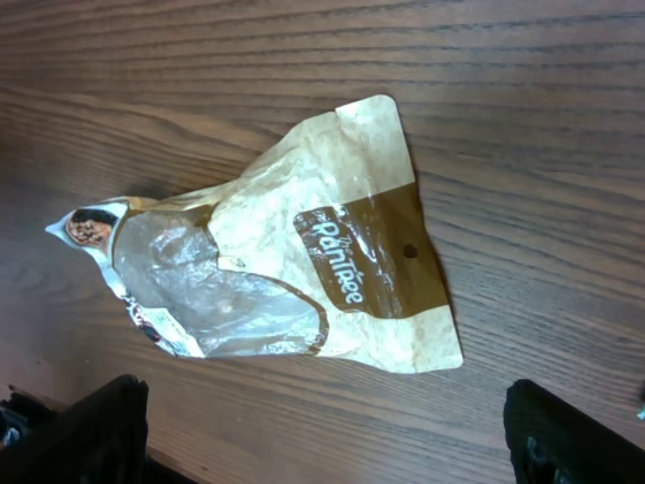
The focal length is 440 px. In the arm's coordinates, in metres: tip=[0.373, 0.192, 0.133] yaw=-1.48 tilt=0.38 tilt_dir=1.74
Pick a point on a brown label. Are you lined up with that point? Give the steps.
Brown label: at (364, 239)
Going straight down, the gripper lands at: (444, 194)
Offset right in the picture ≈ -0.034 m
Offset up in the picture ≈ -0.023 m
Picture right, in the arm's axes = (cos(yaw), sin(yaw)) = (cos(-1.48), sin(-1.48)) = (0.091, -0.996)
Picture up, in the arm's axes = (-sin(yaw), cos(yaw)) = (0.996, 0.091)
Move = offset right × picture right + offset up × picture up = -0.034 × (0.091, -0.996) + (-0.023) × (0.996, 0.091) = (-0.026, 0.032) m
New position = tip + move = (0.373, 0.192) + (-0.026, 0.032) = (0.347, 0.224) m
Length of the move = √((-0.026)² + 0.032²) = 0.041 m
Lined up (within 0.02 m)? 0.041 ≥ 0.02, so no
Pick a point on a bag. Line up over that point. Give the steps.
Bag: at (276, 262)
Going straight down, the gripper lands at: (444, 194)
Offset right in the picture ≈ -0.080 m
Offset up in the picture ≈ -0.041 m
Picture right, in the arm's axes = (cos(yaw), sin(yaw)) = (cos(-1.48), sin(-1.48)) = (0.091, -0.996)
Picture up, in the arm's axes = (-sin(yaw), cos(yaw)) = (0.996, 0.091)
Move = offset right × picture right + offset up × picture up = -0.080 × (0.091, -0.996) + (-0.041) × (0.996, 0.091) = (-0.048, 0.076) m
New position = tip + move = (0.373, 0.192) + (-0.048, 0.076) = (0.325, 0.268) m
Length of the move = √((-0.048)² + 0.076²) = 0.090 m
Lined up to begin with (within 0.02 m)? 0.090 ≥ 0.02, so no
